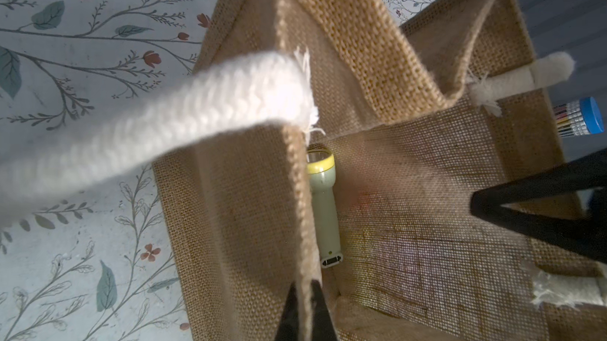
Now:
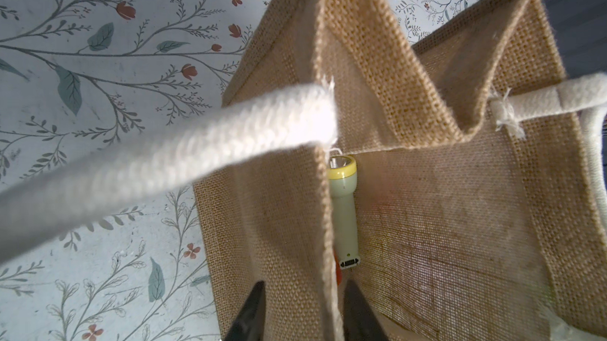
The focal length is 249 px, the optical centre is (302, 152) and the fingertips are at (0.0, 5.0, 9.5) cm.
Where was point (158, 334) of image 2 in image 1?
out of view
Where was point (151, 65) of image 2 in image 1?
[108, 49]
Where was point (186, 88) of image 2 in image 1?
[148, 76]
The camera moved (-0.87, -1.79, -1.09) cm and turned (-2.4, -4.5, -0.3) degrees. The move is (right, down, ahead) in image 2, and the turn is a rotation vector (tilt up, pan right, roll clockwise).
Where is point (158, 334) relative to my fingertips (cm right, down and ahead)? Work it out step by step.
In image 1: out of view, so can't triangulate
Depth by eye ≈ 22.2 cm
Right of the camera ≈ -12.9 cm
Down from the camera ≈ 15.3 cm
From the fingertips = (right, down, depth) − fingertips = (-12.9, 15.3, 22.2) − (0.0, 5.0, 9.5) = (-12.9, 10.3, 12.7) cm
Between the fingers? no
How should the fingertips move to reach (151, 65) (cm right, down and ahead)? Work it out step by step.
In image 1: (108, 49)
Lens distortion: small
Corrected for the turn = (108, 49) rotated by (2.4, 4.5, 0.3) degrees = (135, 42)
Shift in y = 42 − 65 = -23 px
Pixels from centre = 42 − 152 = -110 px
Depth = (focal length × move down − pixels from centre × move ahead) / shift = (249 × (-1.79) − (-110) × (-1.09)) / (-23) = (-445.71 − 119.9) / (-23) = -565.61 / (-23) = 24.6 cm
Right of the camera ≈ -14.9 cm
Down from the camera ≈ -8.1 cm
From the fingertips = (right, down, depth) − fingertips = (-14.9, -8.1, 24.6) − (0.0, 5.0, 9.5) = (-14.9, -13.1, 15.1) cm
Between the fingers? no
